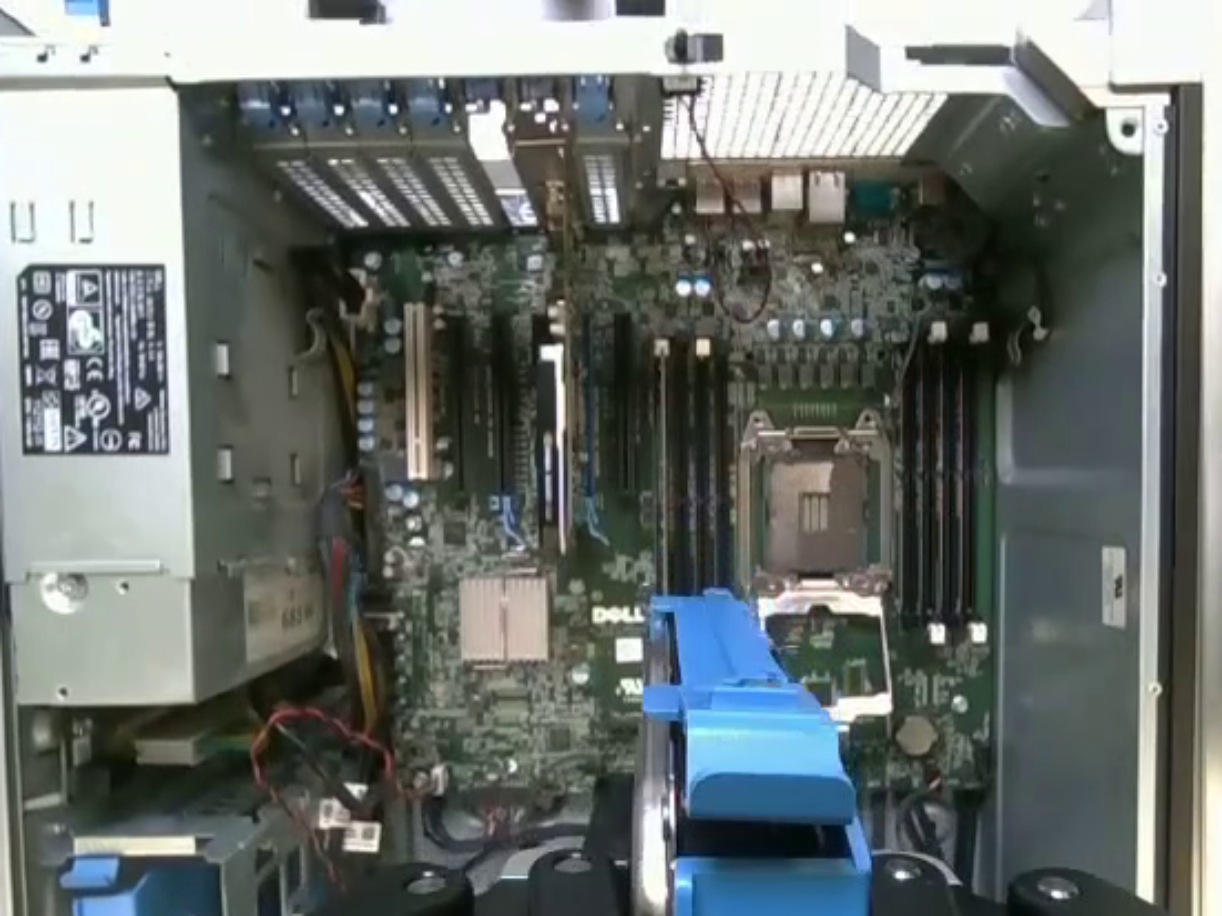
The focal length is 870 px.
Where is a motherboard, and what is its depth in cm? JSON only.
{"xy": [622, 420], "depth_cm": 43.1}
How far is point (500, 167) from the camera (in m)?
0.353
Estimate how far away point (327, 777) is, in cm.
37.1
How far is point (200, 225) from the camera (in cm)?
30.2
